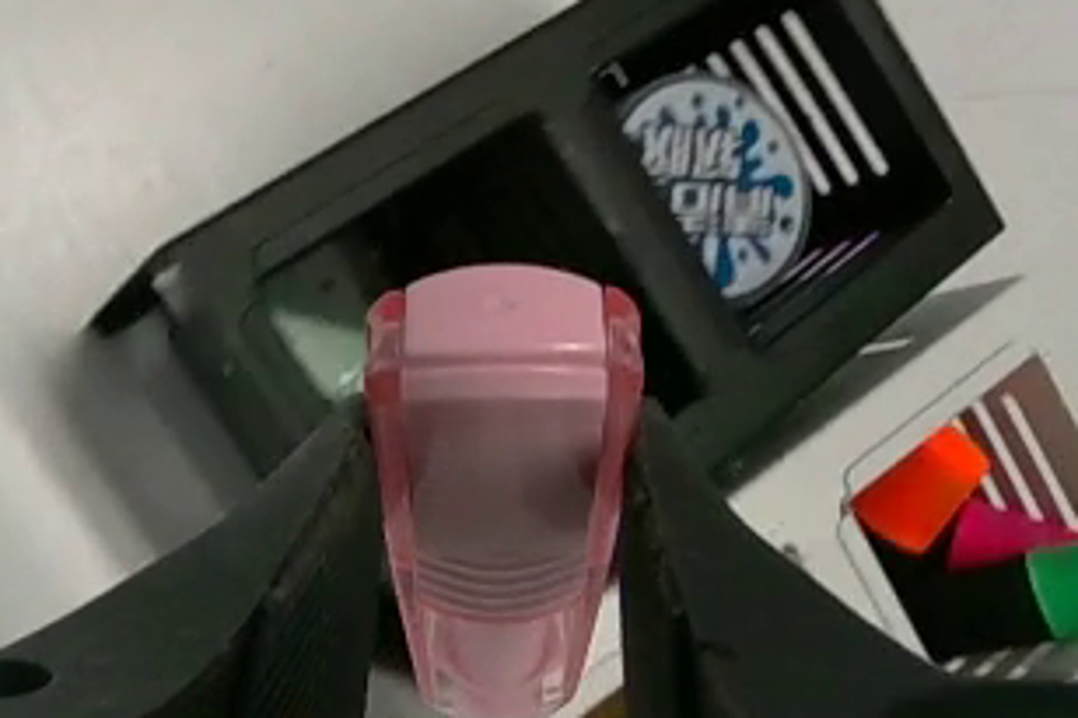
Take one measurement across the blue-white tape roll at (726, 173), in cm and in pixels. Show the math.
Actual size ≈ 6.1 cm
Edges: (673, 74), (793, 268)
Size in the image = √((793 − 673)² + (268 − 74)²) = 228 px
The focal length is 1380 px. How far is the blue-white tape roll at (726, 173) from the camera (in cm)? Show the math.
Depth = focal length × actual size / size in the image = 1380 × 6.1 / 228 = 36.9 cm
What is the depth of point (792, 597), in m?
0.093
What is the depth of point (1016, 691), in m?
0.034
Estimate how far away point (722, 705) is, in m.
0.072
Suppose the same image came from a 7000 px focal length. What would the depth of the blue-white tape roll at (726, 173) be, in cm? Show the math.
Depth = focal length × actual size / size in the image = 7000 × 6.1 / 228 = 187.3 cm
